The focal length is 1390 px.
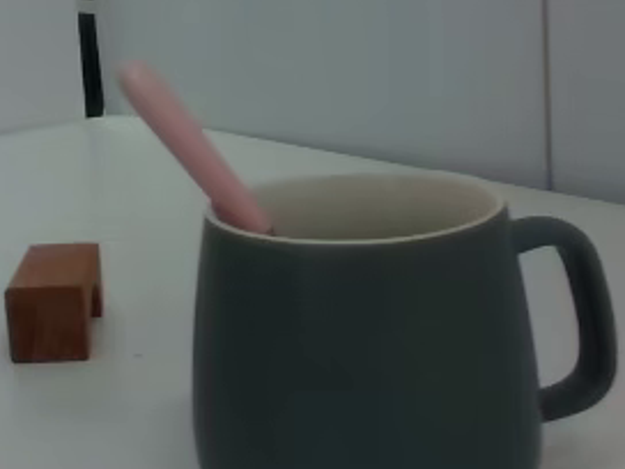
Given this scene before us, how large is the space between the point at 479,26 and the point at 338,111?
0.127m

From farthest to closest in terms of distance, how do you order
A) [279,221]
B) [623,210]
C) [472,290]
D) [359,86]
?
[359,86]
[623,210]
[279,221]
[472,290]

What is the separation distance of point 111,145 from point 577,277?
1.806ft

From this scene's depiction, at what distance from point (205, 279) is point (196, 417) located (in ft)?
0.131

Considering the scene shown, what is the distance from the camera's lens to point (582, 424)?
1.484 ft

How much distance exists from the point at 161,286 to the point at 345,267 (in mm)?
279

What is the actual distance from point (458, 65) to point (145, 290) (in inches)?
10.05

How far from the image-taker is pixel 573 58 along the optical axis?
0.712 metres

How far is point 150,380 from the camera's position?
49.5 centimetres

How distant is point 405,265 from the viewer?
337 mm

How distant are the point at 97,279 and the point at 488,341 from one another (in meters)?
0.246

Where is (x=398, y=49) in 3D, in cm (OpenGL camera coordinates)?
(4.9, 10.6, -79.7)

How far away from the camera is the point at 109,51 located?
100.8cm

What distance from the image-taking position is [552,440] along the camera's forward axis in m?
0.441

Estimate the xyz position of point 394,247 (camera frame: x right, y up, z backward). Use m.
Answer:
(0.019, -0.003, -0.336)

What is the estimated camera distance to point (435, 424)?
34.8 centimetres

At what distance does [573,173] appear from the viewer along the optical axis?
2.399ft

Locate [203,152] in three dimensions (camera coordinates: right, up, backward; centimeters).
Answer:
(-2.9, 2.2, -37.0)

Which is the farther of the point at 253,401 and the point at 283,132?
the point at 283,132

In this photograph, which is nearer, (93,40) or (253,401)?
(253,401)

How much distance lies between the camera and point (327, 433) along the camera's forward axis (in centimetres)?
34.7

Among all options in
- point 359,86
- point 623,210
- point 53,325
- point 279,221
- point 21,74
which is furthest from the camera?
point 21,74

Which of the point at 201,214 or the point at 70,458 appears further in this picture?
the point at 201,214
